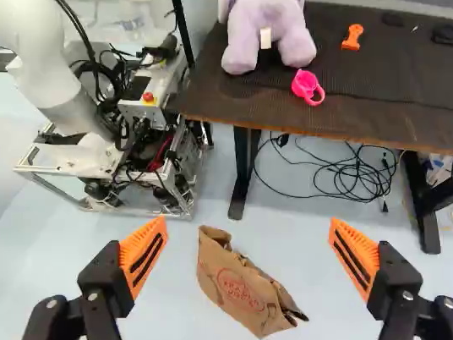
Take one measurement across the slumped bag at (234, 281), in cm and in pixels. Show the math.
Physical span ≈ 33.5 cm
Endpoints: (198, 245), (284, 329)
Span in pixels = √((284 − 198)² + (329 − 245)²) = 120 px
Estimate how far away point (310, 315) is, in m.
0.774
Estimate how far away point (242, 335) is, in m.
0.737
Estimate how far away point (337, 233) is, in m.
0.165
